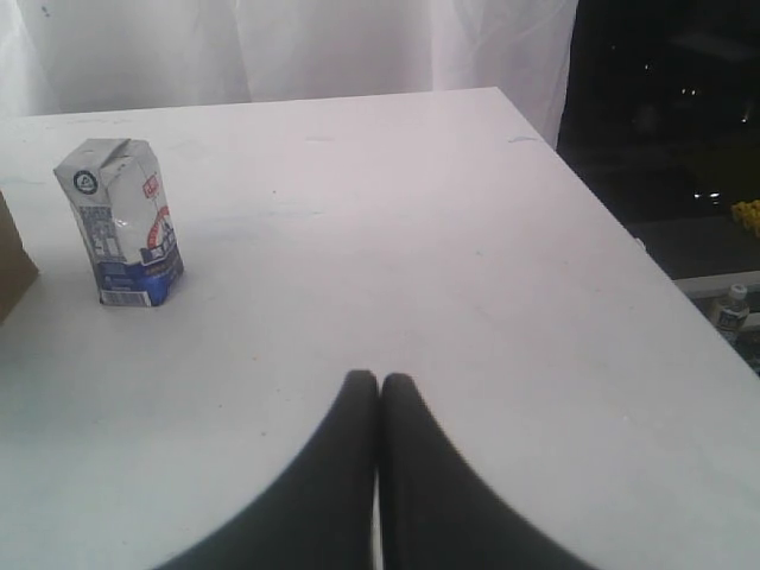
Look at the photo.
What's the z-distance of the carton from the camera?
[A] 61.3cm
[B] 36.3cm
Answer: B
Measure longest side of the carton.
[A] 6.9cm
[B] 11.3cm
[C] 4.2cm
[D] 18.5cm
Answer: B
